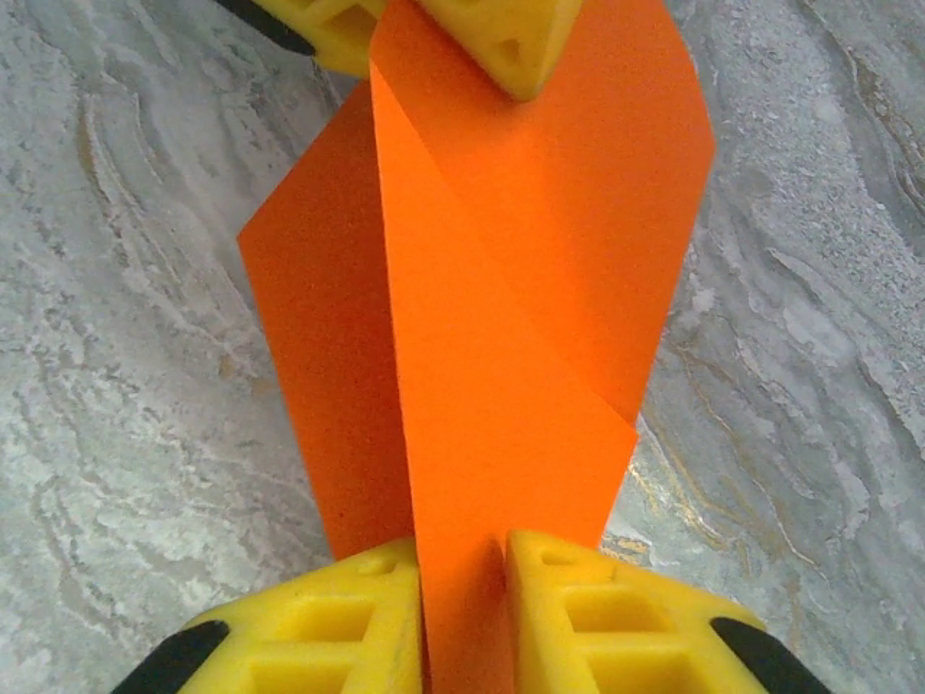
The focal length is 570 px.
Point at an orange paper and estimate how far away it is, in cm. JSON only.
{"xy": [464, 383], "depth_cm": 9.0}
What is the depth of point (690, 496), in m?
0.130
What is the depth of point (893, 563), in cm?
13.9
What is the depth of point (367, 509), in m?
0.106
